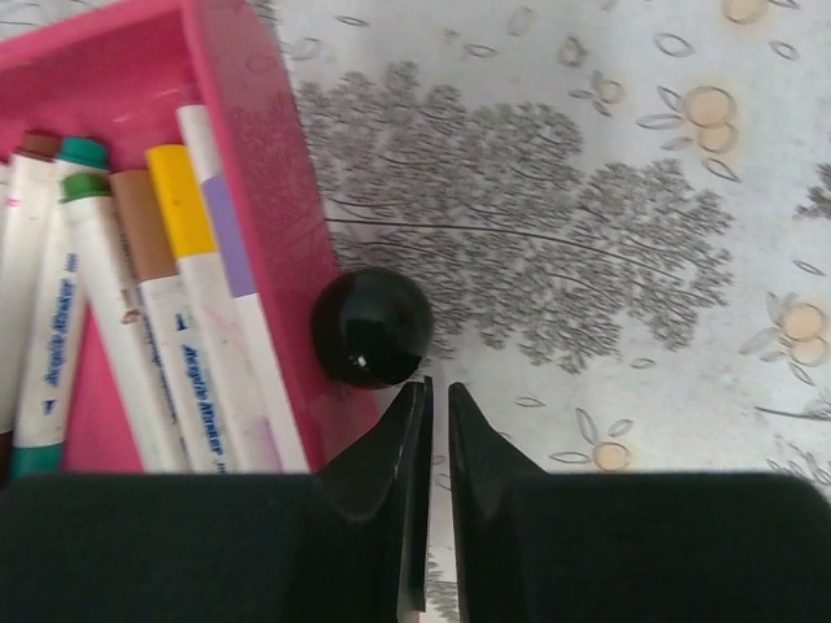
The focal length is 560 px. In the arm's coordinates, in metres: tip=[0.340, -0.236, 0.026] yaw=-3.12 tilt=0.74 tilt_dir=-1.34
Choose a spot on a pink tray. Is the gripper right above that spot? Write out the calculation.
Pink tray: pixel (96, 77)
Where the gripper would land: (447, 374)
Gap right in the picture ≈ -0.079 m
Gap up in the picture ≈ 0.079 m
Picture right, in the arm's axes = (cos(yaw), sin(yaw)) = (cos(-3.12), sin(-3.12)) = (-1.000, -0.022)
Picture up, in the arm's axes = (-sin(yaw), cos(yaw)) = (0.022, -1.000)
Move = gap right · picture right + gap up · picture up = -0.079 · (-1.000, -0.022) + 0.079 · (0.022, -1.000) = (0.081, -0.077) m
Target = tip + move = (0.340, -0.236) + (0.081, -0.077) = (0.421, -0.313) m
Distance to move = √(0.081² + (-0.077)²) = 0.112 m
Lined up (within 0.02 m)? 0.112 ≥ 0.02, so no
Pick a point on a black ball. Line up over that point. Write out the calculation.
Black ball: pixel (372, 321)
Where the gripper would land: (447, 374)
Gap right in the picture ≈ -0.011 m
Gap up in the picture ≈ 0.021 m
Picture right, in the arm's axes = (cos(yaw), sin(yaw)) = (cos(-3.12), sin(-3.12)) = (-1.000, -0.022)
Picture up, in the arm's axes = (-sin(yaw), cos(yaw)) = (0.022, -1.000)
Move = gap right · picture right + gap up · picture up = -0.011 · (-1.000, -0.022) + 0.021 · (0.022, -1.000) = (0.011, -0.021) m
Target = tip + move = (0.340, -0.236) + (0.011, -0.021) = (0.351, -0.257) m
Distance to move = √(0.011² + (-0.021)²) = 0.024 m
Lined up already (within 0.02 m)? 0.024 ≥ 0.02, so no
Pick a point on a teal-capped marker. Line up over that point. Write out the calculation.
Teal-capped marker: pixel (81, 169)
Where the gripper would land: (447, 374)
Gap right in the picture ≈ -0.081 m
Gap up in the picture ≈ 0.057 m
Picture right, in the arm's axes = (cos(yaw), sin(yaw)) = (cos(-3.12), sin(-3.12)) = (-1.000, -0.022)
Picture up, in the arm's axes = (-sin(yaw), cos(yaw)) = (0.022, -1.000)
Move = gap right · picture right + gap up · picture up = -0.081 · (-1.000, -0.022) + 0.057 · (0.022, -1.000) = (0.082, -0.055) m
Target = tip + move = (0.340, -0.236) + (0.082, -0.055) = (0.422, -0.291) m
Distance to move = √(0.082² + (-0.055)²) = 0.099 m
Lined up already (within 0.02 m)? 0.099 ≥ 0.02, so no
